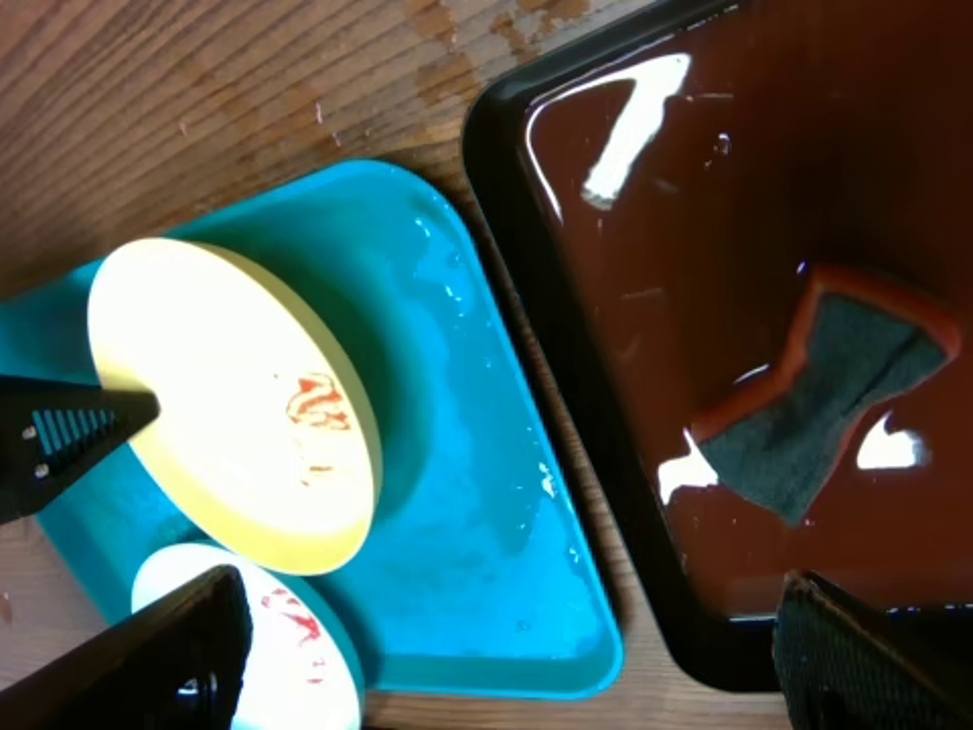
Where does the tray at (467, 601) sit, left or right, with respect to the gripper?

Left

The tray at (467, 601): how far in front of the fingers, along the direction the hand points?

21.2 centimetres

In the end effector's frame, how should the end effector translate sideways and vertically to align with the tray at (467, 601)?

2.5 centimetres to the left and 20.9 centimetres down

